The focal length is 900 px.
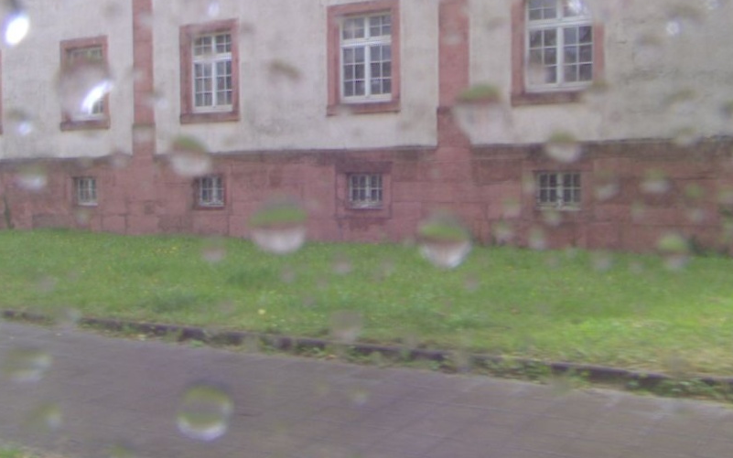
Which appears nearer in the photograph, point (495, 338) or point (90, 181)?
point (495, 338)

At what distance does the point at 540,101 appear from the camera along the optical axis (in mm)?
15045

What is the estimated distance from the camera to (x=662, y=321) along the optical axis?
7.36 m

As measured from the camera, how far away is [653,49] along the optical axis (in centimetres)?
1413

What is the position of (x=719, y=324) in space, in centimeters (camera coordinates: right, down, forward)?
(277, 71, 715)

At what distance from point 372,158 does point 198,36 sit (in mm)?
5148

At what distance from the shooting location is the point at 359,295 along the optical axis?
886cm

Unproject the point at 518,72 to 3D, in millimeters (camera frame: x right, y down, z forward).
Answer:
(2578, -2561, 15282)

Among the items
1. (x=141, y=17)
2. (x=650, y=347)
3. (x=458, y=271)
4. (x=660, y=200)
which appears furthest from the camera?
(x=141, y=17)

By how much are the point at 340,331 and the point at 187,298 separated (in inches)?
85.2

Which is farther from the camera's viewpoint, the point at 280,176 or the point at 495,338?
the point at 280,176

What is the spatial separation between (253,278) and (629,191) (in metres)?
7.12

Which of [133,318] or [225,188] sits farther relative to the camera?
[225,188]

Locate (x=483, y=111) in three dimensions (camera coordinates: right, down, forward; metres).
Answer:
(2.03, -1.97, 15.64)

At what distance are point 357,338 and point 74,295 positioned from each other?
386 centimetres

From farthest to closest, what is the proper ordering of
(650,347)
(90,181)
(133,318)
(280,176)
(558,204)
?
(90,181) → (280,176) → (558,204) → (133,318) → (650,347)

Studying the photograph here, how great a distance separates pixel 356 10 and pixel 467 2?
230 centimetres

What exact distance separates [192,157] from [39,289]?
31.1ft

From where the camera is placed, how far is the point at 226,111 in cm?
1877

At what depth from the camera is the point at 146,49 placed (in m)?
19.5

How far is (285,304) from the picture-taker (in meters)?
8.32

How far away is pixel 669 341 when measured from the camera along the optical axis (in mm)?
6334

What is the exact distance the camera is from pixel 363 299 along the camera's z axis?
8.35 meters
